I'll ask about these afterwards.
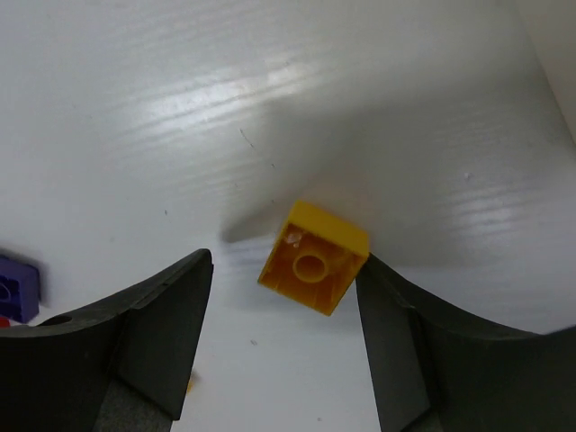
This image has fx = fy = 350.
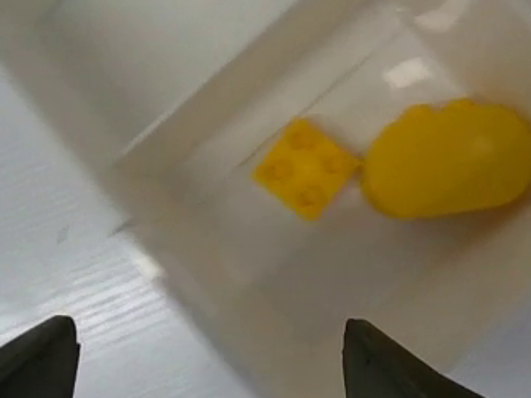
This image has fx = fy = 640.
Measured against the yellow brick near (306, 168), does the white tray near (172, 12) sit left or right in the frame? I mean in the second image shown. left
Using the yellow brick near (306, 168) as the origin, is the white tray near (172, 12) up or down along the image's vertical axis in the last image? up
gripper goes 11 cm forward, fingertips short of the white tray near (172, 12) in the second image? yes
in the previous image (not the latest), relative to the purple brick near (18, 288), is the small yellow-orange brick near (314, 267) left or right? right
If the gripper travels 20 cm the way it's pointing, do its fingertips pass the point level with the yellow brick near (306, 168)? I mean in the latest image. yes
